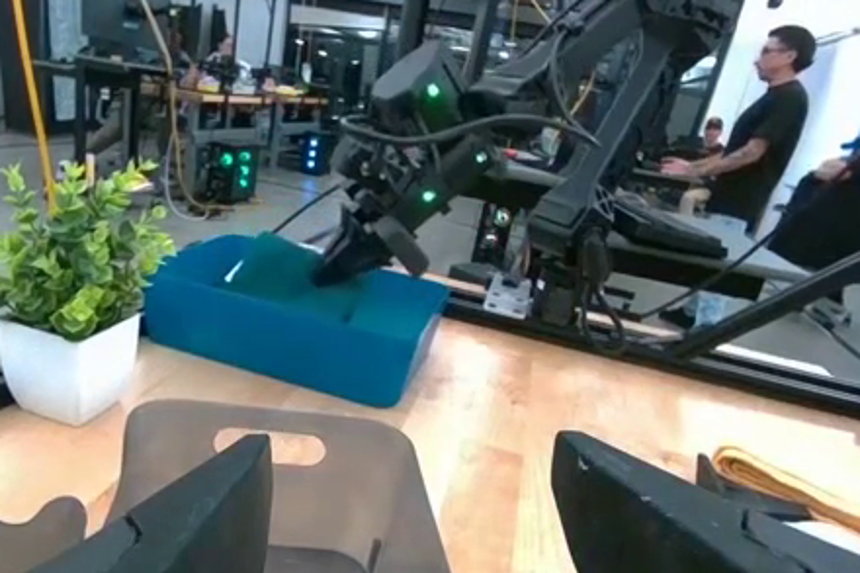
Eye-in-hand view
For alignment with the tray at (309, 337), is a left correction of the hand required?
Yes
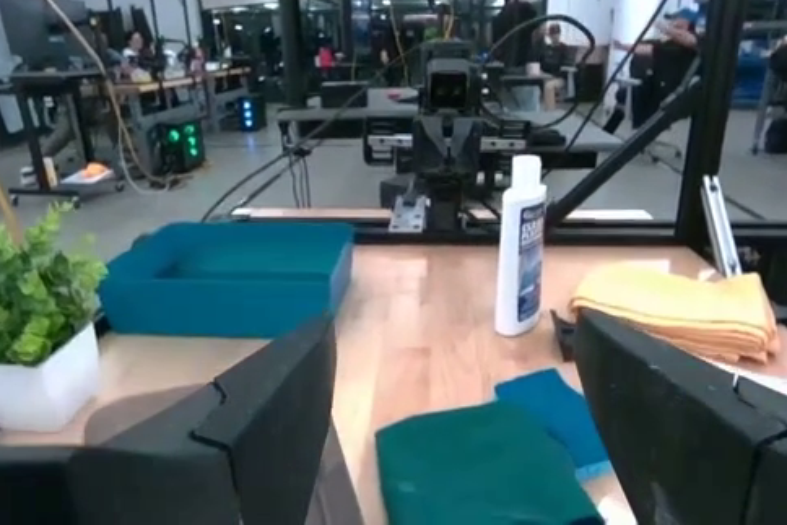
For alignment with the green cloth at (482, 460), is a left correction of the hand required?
No
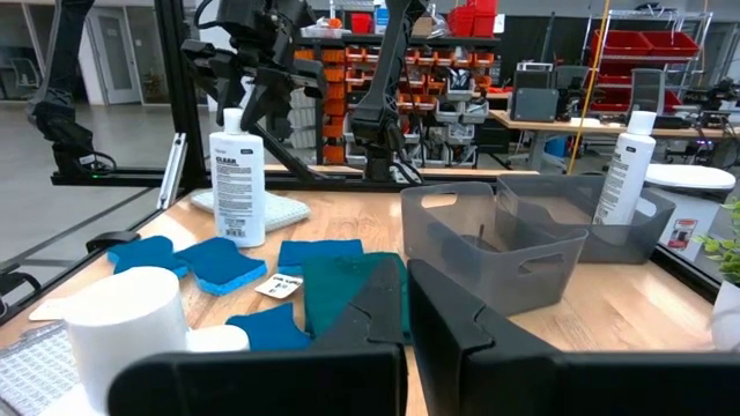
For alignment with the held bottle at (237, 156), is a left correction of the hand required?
Yes
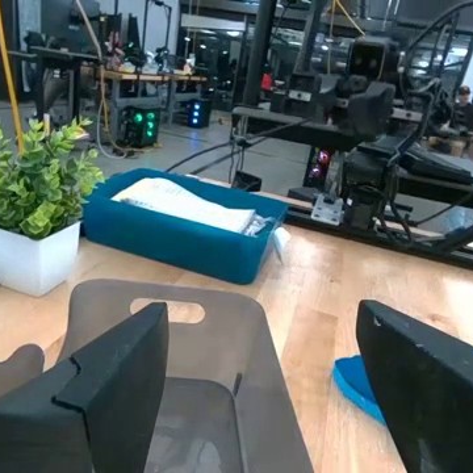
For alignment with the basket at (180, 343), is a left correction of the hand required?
Yes
